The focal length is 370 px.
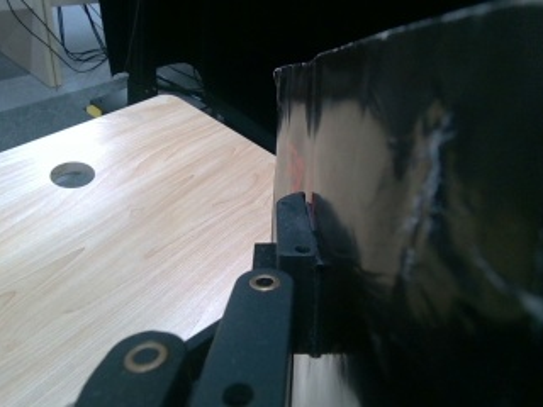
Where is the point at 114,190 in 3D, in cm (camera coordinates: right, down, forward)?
(-19.5, -1.6, 46.0)

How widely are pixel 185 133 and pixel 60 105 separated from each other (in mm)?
1187

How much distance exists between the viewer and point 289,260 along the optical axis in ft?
0.273

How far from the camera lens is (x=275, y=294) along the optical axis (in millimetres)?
70

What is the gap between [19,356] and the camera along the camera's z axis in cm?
30.5

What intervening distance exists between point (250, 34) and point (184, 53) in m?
0.359

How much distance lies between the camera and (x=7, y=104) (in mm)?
1414

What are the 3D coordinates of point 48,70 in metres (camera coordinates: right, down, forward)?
(-0.917, -0.548, 1.518)

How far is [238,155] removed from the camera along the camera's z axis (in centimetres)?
57.4

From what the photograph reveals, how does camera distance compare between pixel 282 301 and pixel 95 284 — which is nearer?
pixel 282 301

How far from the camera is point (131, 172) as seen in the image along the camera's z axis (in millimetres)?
490

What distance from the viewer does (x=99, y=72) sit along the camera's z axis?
173.8 centimetres

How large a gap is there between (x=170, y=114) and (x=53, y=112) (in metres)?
1.105

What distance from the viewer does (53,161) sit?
469 mm

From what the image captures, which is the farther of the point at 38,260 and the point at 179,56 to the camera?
the point at 179,56

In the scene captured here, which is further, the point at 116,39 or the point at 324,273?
the point at 116,39

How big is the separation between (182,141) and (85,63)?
1472 mm

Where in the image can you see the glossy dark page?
(426,211)
